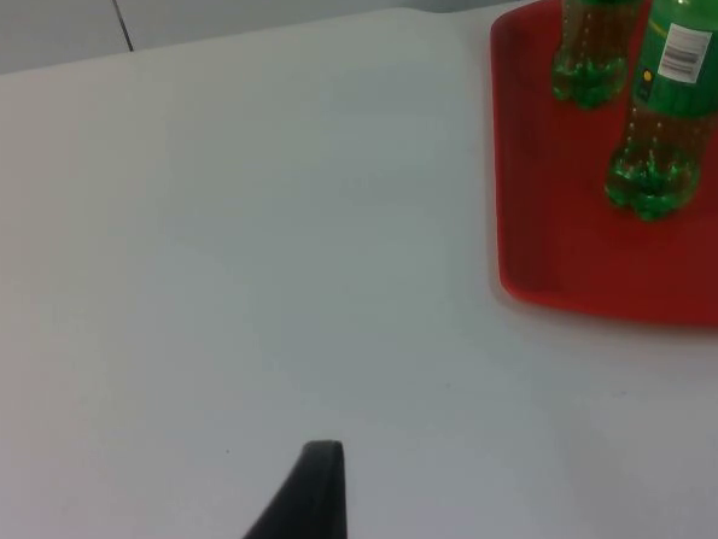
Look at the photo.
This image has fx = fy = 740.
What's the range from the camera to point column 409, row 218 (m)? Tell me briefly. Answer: Close to 0.553 meters.
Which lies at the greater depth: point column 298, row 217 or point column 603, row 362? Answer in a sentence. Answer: That's point column 298, row 217.
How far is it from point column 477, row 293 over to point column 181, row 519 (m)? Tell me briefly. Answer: About 0.236 meters.
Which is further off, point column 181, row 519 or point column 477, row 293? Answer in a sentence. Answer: I think point column 477, row 293.
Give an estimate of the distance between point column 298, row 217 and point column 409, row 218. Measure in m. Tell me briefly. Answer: Around 0.084 meters.
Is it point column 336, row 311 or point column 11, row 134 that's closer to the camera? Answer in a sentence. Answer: Point column 336, row 311 sits closer.
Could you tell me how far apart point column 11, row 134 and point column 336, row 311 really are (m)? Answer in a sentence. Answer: It's about 0.352 meters.
